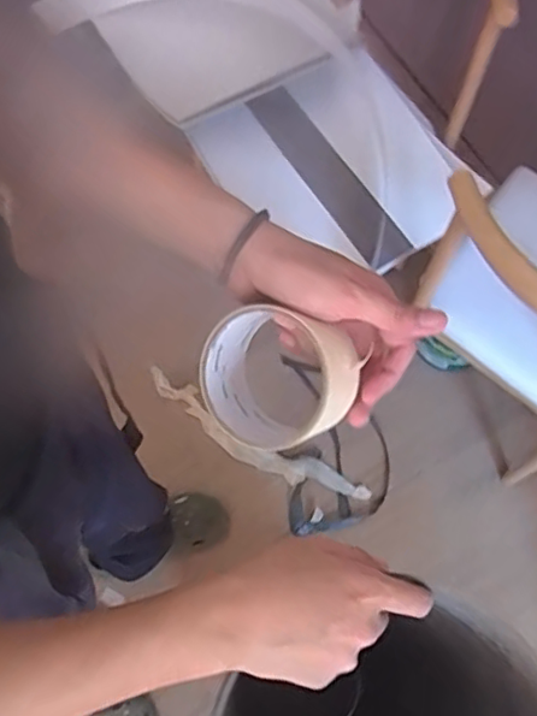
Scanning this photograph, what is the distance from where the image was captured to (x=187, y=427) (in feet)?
4.668

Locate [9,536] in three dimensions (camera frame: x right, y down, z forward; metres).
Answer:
(-0.181, 0.125, 0.478)

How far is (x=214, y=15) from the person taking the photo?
4.083 feet

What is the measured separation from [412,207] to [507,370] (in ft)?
1.007

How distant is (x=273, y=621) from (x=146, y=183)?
0.854 feet

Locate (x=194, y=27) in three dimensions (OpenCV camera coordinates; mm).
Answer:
(-132, -597, 1251)

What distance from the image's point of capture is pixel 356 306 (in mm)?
382

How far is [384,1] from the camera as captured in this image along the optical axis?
1.743 m

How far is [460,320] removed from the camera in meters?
1.060

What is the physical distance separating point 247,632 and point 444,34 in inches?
63.94

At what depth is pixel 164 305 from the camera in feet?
4.705

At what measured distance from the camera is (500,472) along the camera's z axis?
140.5 centimetres

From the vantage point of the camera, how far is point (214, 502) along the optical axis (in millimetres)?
1364

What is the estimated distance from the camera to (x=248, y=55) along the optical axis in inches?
48.32

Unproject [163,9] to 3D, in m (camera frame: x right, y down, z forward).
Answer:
(-0.190, -0.635, 1.263)
